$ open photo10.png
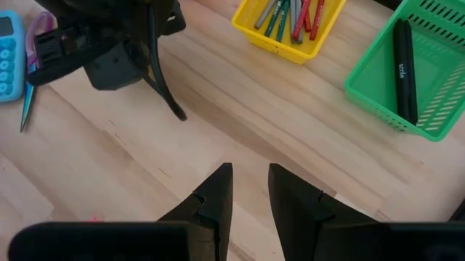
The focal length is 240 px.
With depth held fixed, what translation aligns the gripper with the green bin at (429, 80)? 24.4 cm right, then 1.2 cm up
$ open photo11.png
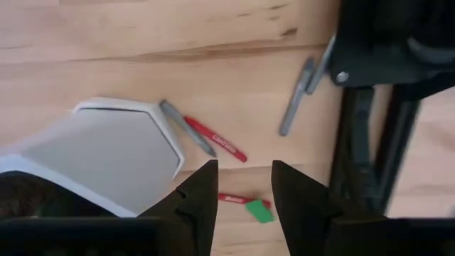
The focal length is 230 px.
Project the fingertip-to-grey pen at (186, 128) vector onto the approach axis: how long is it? about 14.1 cm
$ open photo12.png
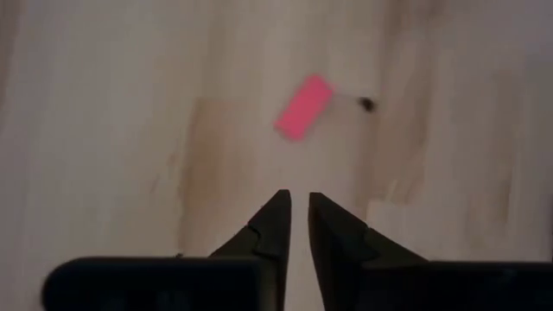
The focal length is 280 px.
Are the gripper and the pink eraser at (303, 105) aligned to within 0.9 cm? no
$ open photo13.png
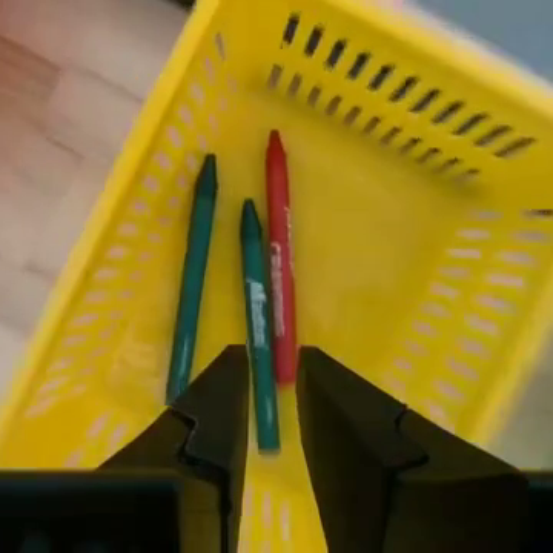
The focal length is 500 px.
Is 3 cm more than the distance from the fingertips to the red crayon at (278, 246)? no
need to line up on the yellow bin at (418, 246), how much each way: 5.7 cm right, then 0.4 cm up
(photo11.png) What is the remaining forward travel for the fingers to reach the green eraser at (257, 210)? about 14.7 cm
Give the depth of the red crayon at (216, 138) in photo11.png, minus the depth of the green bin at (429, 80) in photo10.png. -4.0 cm
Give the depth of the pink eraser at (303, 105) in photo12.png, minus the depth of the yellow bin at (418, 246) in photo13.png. 3.2 cm
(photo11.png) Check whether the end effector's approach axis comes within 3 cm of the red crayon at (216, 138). no
